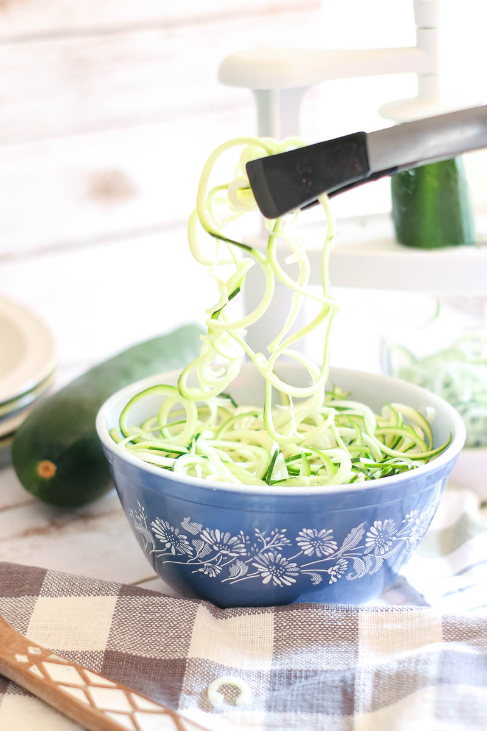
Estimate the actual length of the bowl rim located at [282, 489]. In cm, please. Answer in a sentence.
I'd put the bowl rim located at [282, 489] at 20.2 centimetres.
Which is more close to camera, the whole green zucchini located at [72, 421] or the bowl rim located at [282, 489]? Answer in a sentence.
The bowl rim is nearer.
